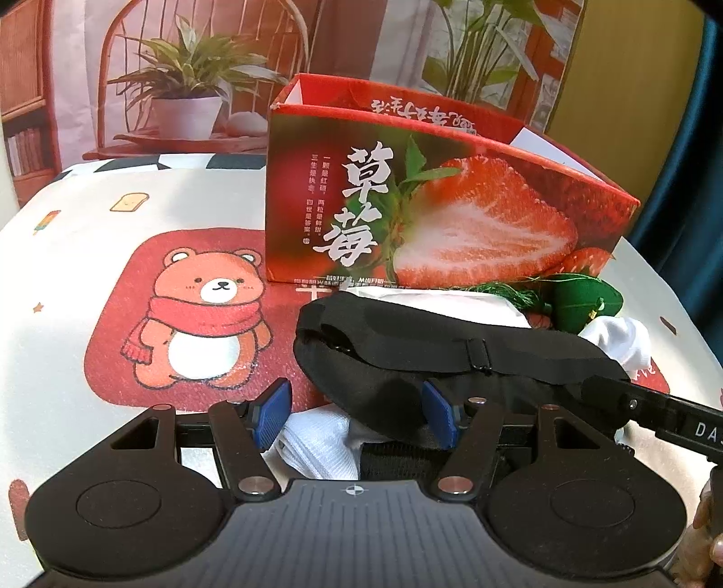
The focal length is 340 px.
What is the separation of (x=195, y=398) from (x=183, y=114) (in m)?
0.546

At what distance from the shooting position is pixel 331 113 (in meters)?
0.159

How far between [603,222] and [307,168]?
23.2cm

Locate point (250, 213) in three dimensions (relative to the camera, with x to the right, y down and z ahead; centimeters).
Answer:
(-10.3, -8.5, 30.4)

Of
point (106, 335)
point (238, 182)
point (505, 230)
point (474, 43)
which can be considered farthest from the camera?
point (474, 43)

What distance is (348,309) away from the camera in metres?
0.163

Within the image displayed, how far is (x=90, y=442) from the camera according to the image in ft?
0.411

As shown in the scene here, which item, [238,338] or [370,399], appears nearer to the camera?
[370,399]

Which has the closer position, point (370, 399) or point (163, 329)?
point (370, 399)

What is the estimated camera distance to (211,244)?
260 millimetres

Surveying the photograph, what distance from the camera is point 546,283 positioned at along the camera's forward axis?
25.1cm

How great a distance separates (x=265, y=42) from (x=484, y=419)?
0.596 metres

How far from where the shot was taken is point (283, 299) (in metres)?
0.228

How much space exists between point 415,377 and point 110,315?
0.204 meters

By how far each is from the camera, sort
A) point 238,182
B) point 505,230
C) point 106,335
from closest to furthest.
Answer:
point 106,335
point 505,230
point 238,182

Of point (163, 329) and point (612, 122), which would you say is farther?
point (612, 122)

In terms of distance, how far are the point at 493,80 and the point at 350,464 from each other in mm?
659

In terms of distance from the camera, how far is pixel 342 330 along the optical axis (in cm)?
15.3

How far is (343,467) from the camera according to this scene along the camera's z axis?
12.9 centimetres

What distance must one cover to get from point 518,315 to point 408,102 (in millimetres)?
269

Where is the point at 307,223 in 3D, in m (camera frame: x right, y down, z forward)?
(-0.031, -0.049, 0.206)

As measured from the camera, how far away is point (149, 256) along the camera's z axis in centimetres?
23.7

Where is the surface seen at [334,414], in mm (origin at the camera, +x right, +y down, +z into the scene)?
(-11, 50, 142)
